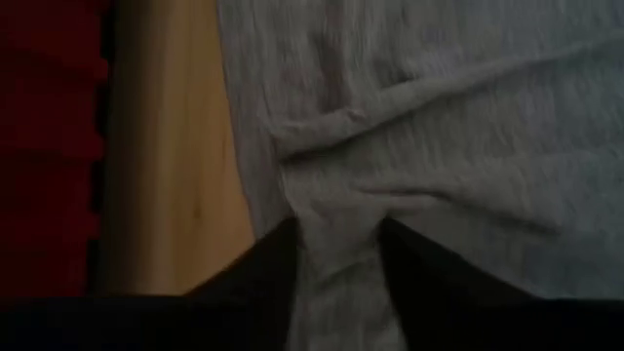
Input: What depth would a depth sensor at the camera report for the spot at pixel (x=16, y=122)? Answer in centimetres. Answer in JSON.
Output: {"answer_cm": 10.0}
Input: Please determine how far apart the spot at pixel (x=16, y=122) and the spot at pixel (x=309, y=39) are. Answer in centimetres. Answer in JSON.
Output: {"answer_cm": 11.1}
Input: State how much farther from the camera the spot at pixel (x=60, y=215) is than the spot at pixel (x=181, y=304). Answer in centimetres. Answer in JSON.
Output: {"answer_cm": 8.0}
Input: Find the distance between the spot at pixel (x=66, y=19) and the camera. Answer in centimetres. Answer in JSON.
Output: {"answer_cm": 11.6}
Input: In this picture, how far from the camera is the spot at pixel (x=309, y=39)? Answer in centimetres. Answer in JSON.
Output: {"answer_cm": 14.0}
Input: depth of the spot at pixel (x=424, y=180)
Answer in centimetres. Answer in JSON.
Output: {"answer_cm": 11.8}
